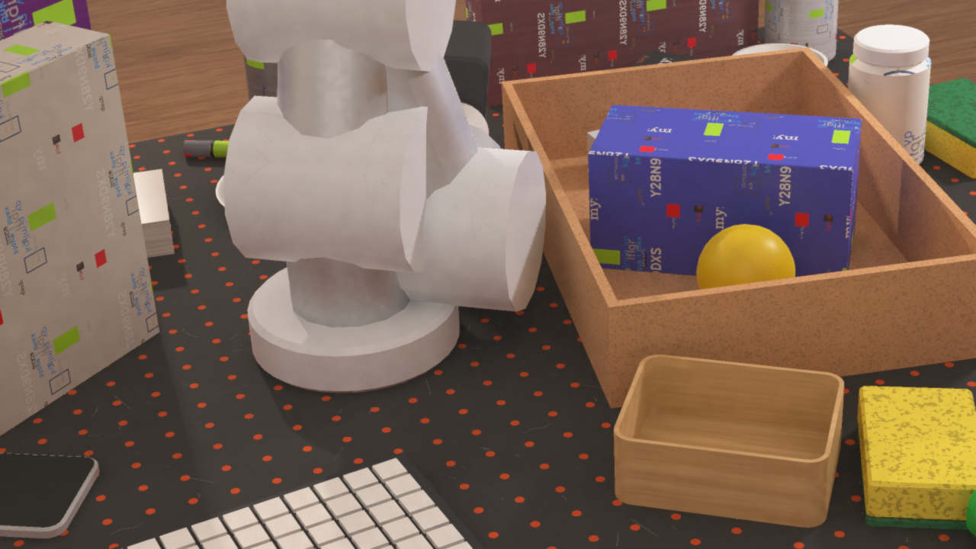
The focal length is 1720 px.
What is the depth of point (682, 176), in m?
1.210
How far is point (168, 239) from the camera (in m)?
1.318
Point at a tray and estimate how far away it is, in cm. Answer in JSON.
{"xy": [731, 423], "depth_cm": 107.7}
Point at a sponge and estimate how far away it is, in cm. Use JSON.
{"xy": [916, 456], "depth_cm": 98.9}
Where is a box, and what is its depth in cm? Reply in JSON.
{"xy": [720, 185], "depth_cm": 120.6}
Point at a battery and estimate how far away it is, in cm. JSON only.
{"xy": [205, 149], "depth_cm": 147.0}
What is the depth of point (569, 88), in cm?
140.4
